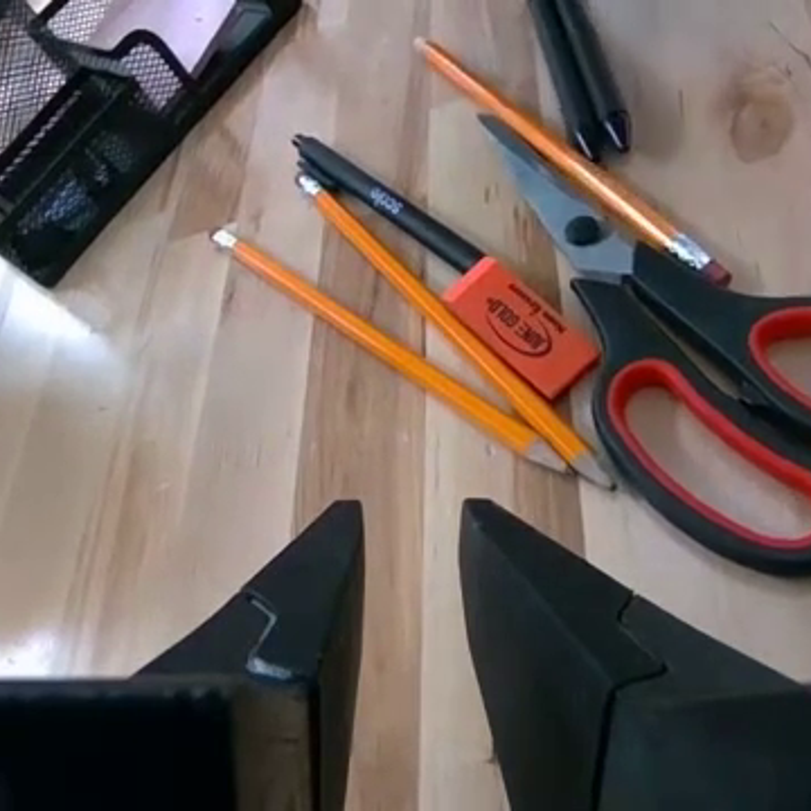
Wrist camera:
Prompt: Suppose the lens faces south horizontally: is the scissors more to the east or west of the image centre?
Response: west

Prompt: Nudging the scissors so it sits further from the image's vertical centre line means moving it which way, left or right?
Response: right

